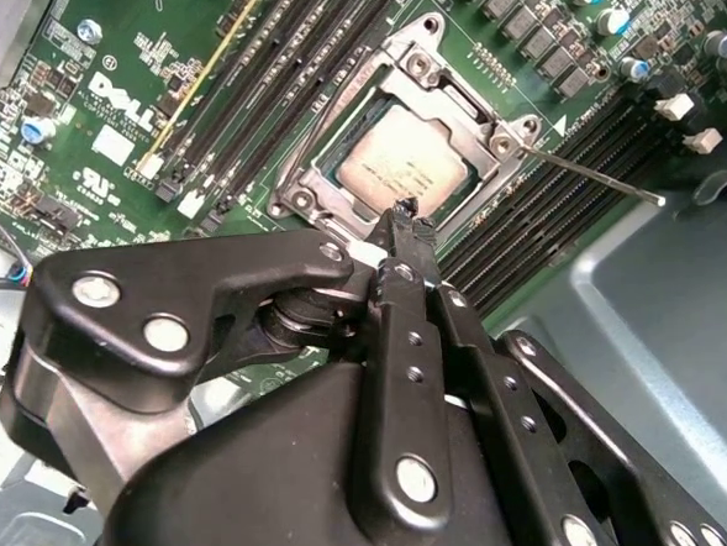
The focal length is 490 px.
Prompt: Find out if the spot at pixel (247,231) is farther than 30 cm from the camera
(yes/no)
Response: No.

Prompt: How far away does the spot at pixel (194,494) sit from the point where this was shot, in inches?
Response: About 2.2 in.

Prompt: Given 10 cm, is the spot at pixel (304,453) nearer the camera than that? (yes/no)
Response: Yes.

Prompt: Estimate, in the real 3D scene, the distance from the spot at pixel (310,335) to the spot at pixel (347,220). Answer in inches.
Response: About 4.0 in.

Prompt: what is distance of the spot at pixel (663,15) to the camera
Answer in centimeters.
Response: About 17.5 cm.

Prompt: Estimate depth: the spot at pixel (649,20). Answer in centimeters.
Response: About 17.6 cm.

